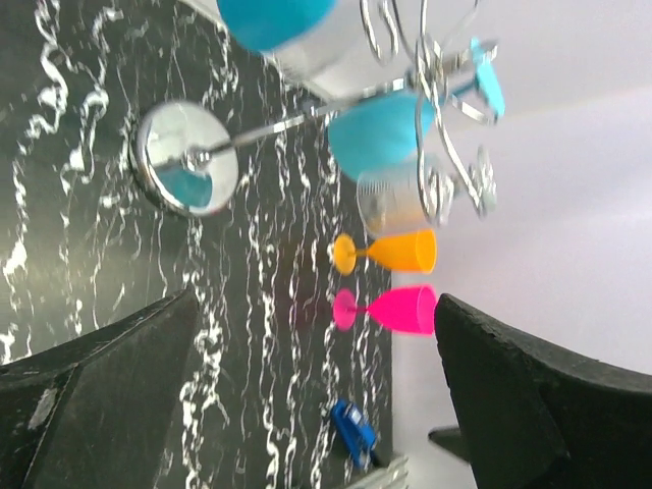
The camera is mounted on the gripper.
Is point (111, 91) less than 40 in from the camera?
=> Yes.
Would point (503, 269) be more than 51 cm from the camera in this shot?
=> Yes.
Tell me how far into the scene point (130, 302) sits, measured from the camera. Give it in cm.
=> 42.8 cm from the camera.
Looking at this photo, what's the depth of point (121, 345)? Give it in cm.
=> It's about 9.4 cm away.
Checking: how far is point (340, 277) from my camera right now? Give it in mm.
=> It's about 750 mm away.
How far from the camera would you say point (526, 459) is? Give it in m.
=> Roughly 0.083 m.
